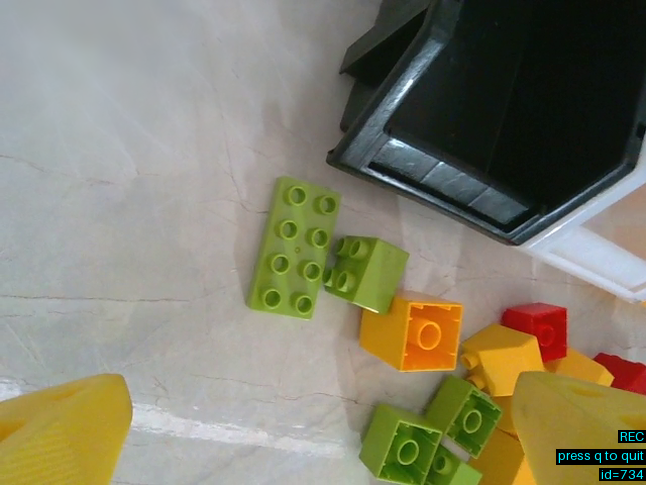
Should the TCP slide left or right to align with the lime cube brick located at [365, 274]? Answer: right
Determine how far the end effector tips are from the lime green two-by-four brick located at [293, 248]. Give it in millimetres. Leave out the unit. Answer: 99
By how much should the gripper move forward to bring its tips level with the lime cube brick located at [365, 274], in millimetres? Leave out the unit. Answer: 85
